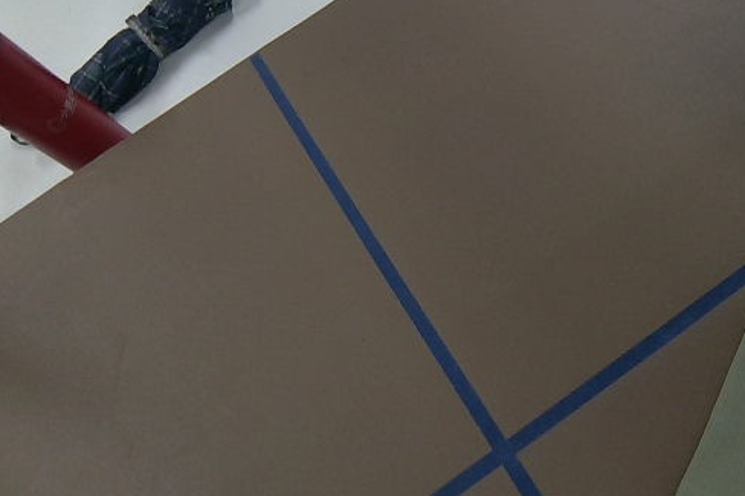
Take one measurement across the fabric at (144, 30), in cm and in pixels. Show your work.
Physical span: about 4.1 cm
Edge pixels: (132, 17), (166, 54)
Apparent span = sqrt((166 - 132)^2 + (54 - 17)^2) = 50 px
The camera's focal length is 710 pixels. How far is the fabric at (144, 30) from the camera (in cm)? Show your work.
Distance = focal length * physical span / apparent span = 710 * 4.1 / 50 = 58.2 cm
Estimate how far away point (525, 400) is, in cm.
36.8
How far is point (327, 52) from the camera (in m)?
0.452
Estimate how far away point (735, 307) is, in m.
0.372
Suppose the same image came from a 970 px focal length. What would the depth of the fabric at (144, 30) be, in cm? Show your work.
Distance = focal length * physical span / apparent span = 970 * 4.1 / 50 = 79.5 cm
